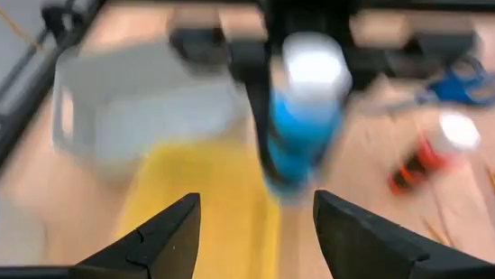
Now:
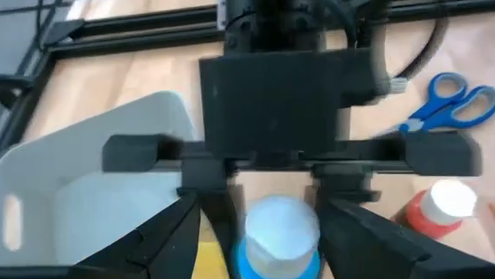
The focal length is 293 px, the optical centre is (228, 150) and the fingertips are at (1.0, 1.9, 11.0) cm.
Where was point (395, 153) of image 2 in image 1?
[410, 48]
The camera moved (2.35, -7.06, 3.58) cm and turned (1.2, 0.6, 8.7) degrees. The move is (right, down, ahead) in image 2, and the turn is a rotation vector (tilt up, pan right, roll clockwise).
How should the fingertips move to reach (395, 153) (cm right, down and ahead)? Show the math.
Same point in image 1: (410, 48)
Lens distortion: small
Without the rotation = (410, 48) rotated by (-1.2, -0.6, -8.7) degrees = (388, 30)
Disparity in y = 30 - 153 = -123 px
Pixels from centre = 30 - 150 = -120 px
Depth = (focal length * move down - pixels from centre * move ahead) / disparity = (293 * (-7.06) - (-120) * 3.58) / (-123) = (-2068.58 - (-429.6)) / (-123) = -1638.98 / (-123) = 13.3 cm
Right of the camera = (x - centre x) * depth / focal length = (395 - 228) * 13.3 / 293 = 7.6 cm
Down from the camera = (y - centre y) * depth / focal length = (153 - 150) * 13.3 / 293 = 0.1 cm
Offset = (right, down, depth) - fingertips = (7.6, 0.1, 13.3) - (1.0, 1.9, 11.0) = (6.6, -1.8, 2.3) cm
Between the fingers? no
